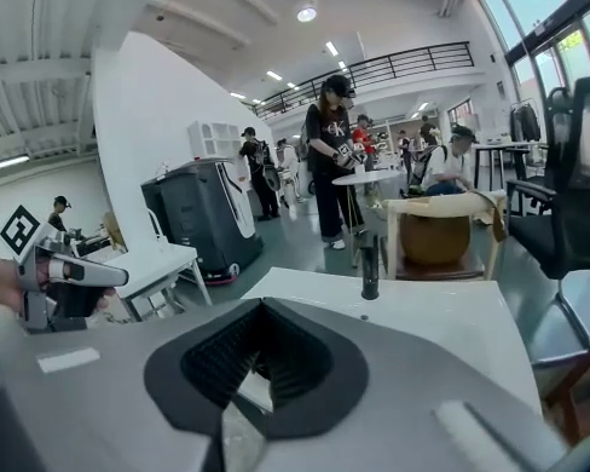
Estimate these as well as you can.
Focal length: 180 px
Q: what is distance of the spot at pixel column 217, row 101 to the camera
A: 107.8 inches
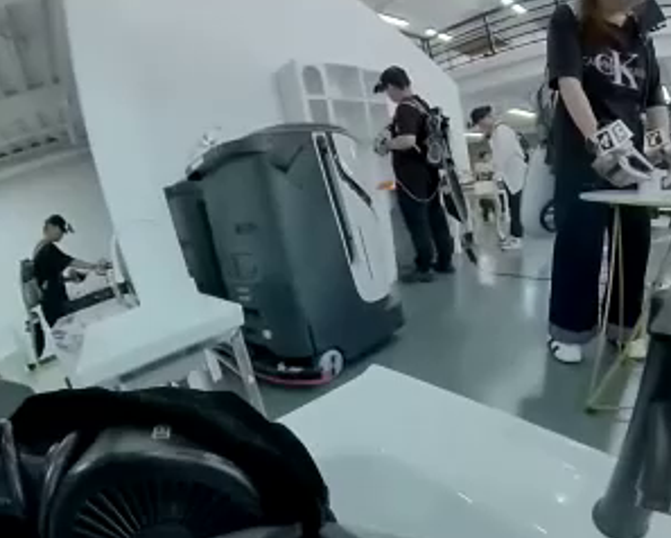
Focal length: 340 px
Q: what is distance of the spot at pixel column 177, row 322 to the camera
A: 38.1 inches
